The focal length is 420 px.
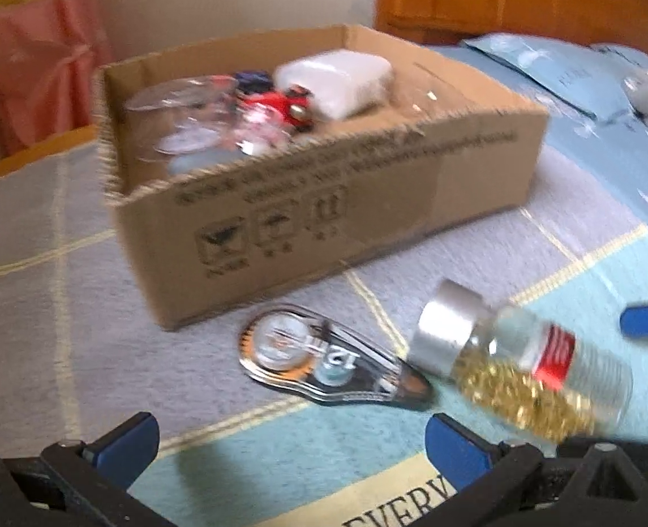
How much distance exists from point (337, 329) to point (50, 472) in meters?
0.136

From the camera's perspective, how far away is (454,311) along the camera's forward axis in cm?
15.9

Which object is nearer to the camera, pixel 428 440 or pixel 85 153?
pixel 428 440

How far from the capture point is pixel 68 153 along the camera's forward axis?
0.322 m

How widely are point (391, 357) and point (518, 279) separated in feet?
0.350

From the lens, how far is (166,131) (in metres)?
0.256

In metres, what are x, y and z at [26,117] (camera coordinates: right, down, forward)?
(-0.518, -0.282, 0.583)

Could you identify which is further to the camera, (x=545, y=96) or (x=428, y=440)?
(x=545, y=96)

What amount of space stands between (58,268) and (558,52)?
1.157 m

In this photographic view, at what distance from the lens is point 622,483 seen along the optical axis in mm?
66

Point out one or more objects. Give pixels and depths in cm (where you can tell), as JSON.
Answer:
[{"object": "red toy", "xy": [280, 105]}, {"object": "clear plastic dish", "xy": [179, 106]}, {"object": "cardboard box", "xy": [326, 209], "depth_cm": 19.0}, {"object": "white case", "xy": [333, 81], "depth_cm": 30.7}, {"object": "correction tape dispenser", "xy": [326, 362], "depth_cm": 17.4}]

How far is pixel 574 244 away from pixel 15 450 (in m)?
0.352

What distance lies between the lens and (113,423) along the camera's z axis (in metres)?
0.156

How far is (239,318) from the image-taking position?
0.198 meters

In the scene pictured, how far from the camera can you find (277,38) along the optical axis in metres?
0.363

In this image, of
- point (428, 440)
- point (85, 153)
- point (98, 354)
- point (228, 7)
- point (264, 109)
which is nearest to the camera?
point (428, 440)

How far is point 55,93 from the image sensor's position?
1.895 feet

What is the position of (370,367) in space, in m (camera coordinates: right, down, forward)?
(0.020, 0.043, 0.173)
